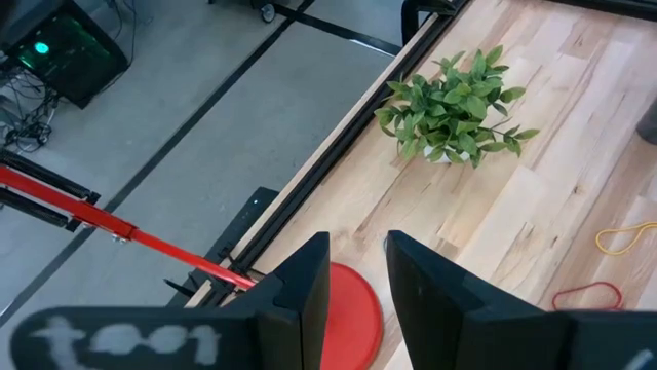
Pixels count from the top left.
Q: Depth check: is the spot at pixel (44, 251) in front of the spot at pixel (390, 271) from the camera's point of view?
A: no
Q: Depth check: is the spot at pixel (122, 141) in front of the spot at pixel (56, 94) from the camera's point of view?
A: yes
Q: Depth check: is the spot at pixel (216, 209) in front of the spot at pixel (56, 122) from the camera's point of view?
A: yes
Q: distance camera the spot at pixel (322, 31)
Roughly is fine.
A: 7 feet
